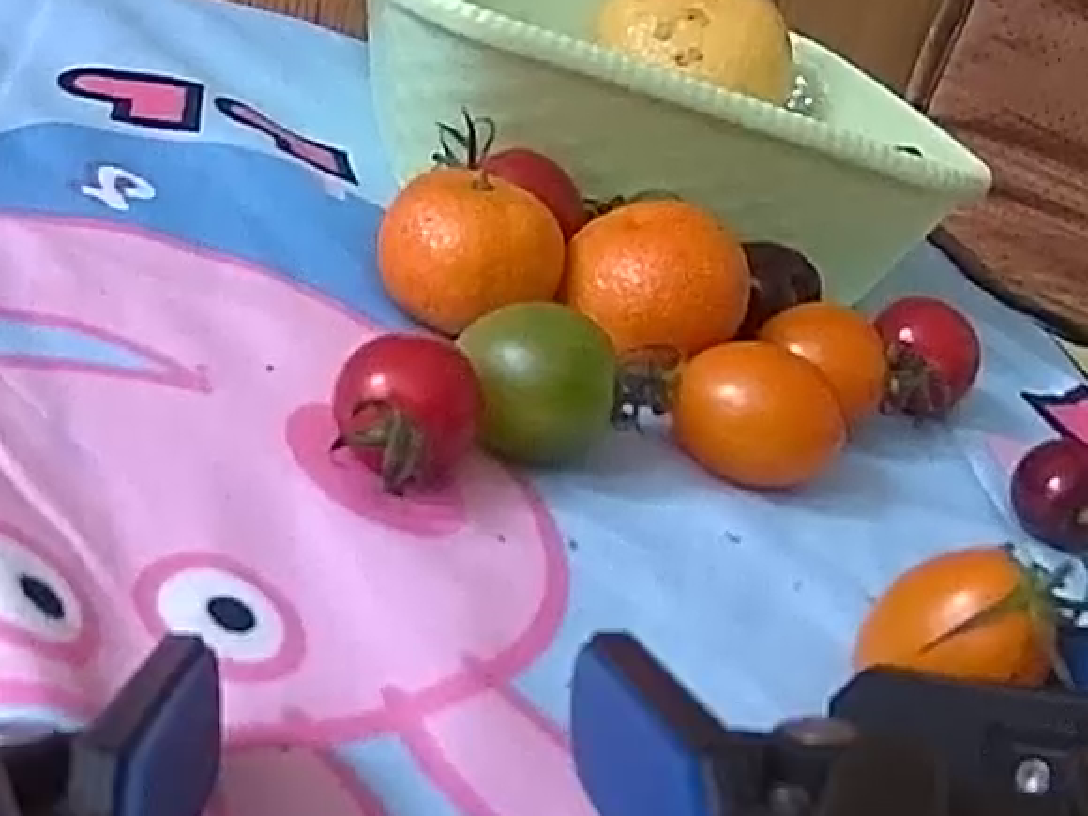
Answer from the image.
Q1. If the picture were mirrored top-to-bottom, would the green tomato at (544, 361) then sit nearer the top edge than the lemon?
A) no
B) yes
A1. B

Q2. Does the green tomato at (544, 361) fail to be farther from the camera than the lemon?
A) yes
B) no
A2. A

